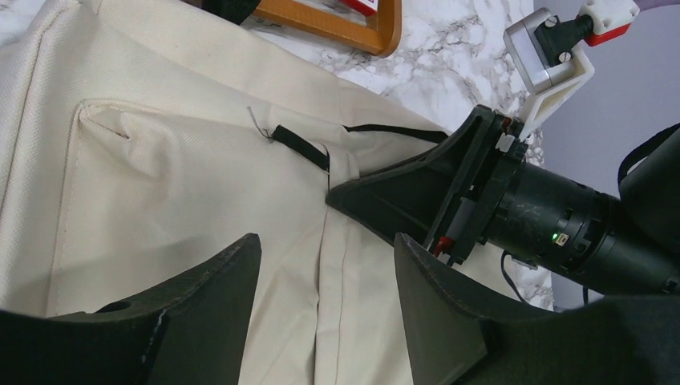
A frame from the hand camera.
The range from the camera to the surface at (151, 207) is 18 centimeters.
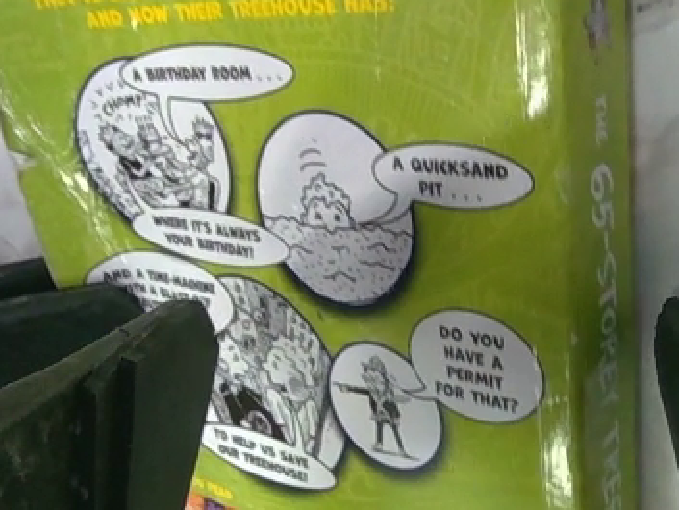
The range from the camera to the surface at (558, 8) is 12 centimeters.
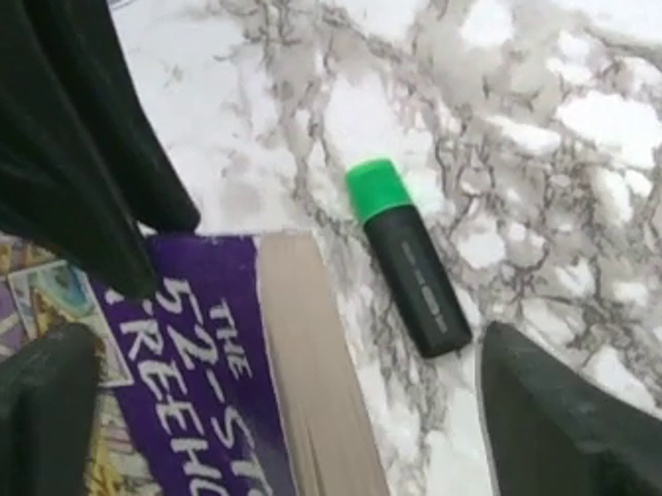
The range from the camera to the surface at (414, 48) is 49 centimeters.
